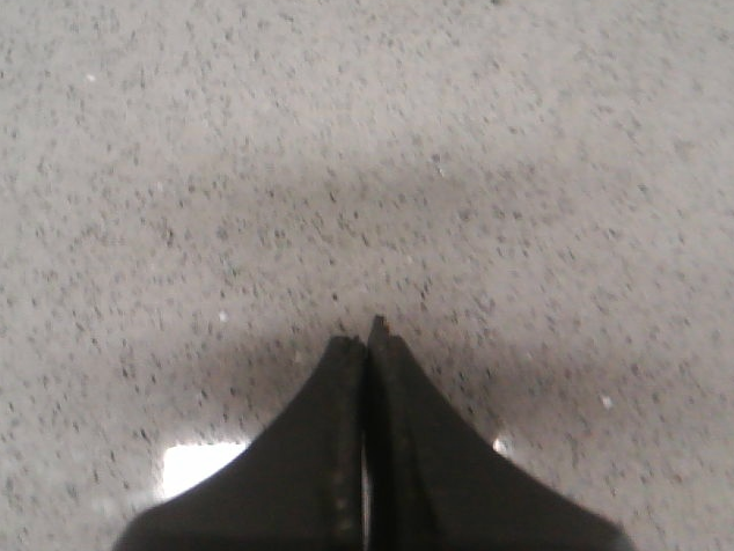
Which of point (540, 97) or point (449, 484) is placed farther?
point (540, 97)

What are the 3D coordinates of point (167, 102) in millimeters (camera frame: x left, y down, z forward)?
(75, -65, 212)

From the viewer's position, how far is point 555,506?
0.066m

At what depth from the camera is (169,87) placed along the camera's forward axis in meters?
0.213

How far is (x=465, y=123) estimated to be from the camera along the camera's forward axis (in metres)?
0.213

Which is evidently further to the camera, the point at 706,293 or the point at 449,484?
the point at 706,293

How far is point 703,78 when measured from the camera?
216 millimetres

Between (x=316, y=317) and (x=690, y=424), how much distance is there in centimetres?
13.5

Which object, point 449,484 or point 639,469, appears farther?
point 639,469

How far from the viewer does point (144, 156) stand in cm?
21.0

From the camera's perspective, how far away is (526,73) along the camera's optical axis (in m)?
0.215

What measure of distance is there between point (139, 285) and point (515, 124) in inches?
5.92

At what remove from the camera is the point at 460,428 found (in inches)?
3.33

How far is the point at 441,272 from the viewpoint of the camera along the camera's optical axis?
206mm

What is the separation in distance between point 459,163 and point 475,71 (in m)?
0.038

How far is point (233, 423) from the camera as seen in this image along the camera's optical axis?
198 millimetres

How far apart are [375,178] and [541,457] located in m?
0.114

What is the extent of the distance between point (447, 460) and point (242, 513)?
0.027 m

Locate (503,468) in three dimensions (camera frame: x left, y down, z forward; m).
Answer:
(-0.017, 0.025, 0.075)

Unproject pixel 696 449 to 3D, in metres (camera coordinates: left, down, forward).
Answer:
(-0.113, 0.060, 0.199)

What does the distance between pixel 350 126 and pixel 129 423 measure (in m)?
0.131
